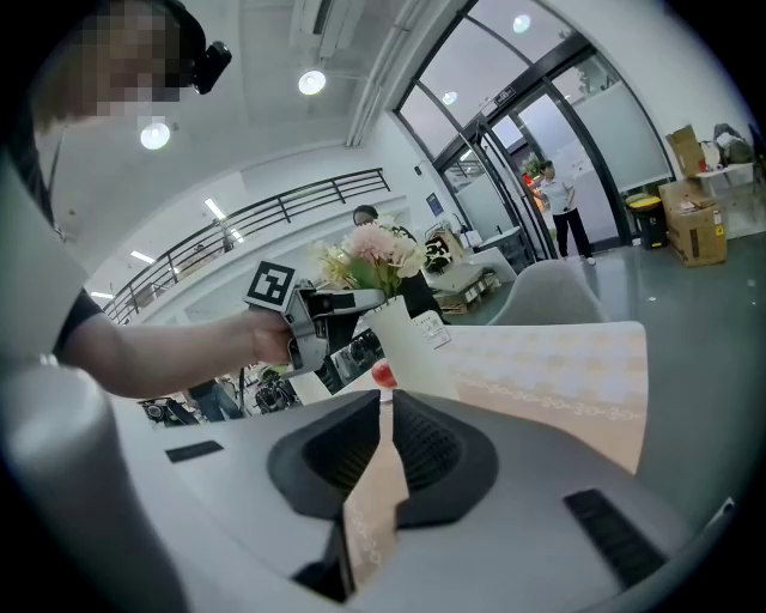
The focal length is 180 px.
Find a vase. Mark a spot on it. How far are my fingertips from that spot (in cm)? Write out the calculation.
Where the fingertips would meet: pixel (373, 384), depth ≈ 10.7 cm
Vase: pixel (407, 347), depth ≈ 28.1 cm
Ahead = object depth - fingertip depth = 28.1 - 10.7 = 17.4 cm
Right of the fingertips ≈ 4.4 cm
Down from the fingertips ≈ 2.5 cm
Straight-line distance = √(ahead² + right² + down²) = √(17.4² + 4.4² + 2.5²) = 18.1 cm
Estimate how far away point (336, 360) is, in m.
2.472
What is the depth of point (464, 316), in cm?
257.6
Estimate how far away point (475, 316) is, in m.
2.380
